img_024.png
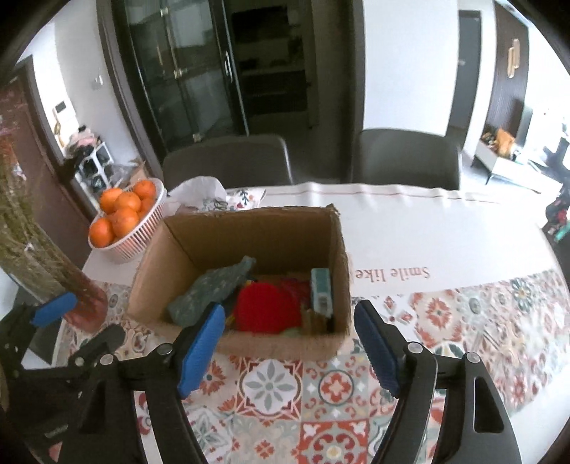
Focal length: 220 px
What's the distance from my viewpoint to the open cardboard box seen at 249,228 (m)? 0.280 m
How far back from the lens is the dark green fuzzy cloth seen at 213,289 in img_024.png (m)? 0.250 m
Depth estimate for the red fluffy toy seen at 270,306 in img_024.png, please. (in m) 0.223 m
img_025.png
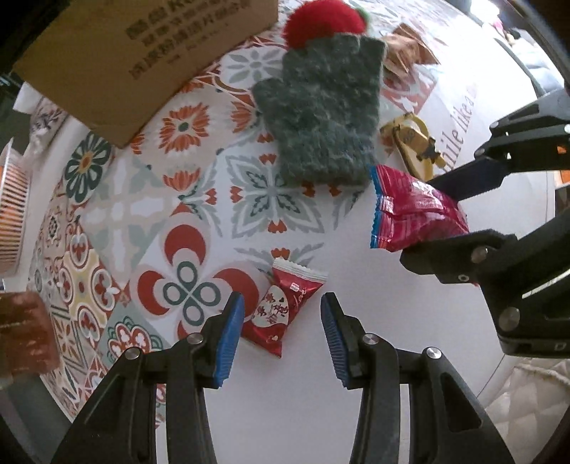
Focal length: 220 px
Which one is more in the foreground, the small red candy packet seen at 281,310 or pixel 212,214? the small red candy packet seen at 281,310
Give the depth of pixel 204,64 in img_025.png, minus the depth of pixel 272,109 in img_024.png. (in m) -2.525 m
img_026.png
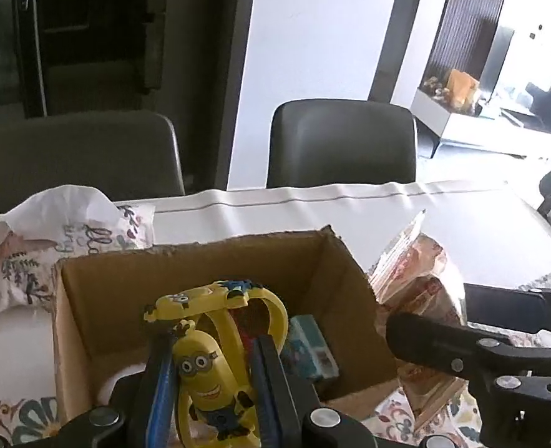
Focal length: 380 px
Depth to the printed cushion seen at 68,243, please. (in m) 0.377 m
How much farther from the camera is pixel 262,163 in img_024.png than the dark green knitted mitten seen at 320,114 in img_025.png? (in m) 0.393 m
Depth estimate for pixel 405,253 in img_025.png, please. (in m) 0.094 m
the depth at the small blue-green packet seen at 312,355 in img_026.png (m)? 0.340 m
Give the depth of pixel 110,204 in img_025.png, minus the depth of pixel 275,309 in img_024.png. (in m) -0.070 m
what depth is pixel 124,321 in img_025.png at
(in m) 0.145 m
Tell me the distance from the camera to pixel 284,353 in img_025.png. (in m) 0.140 m
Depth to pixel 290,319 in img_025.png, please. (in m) 0.126 m
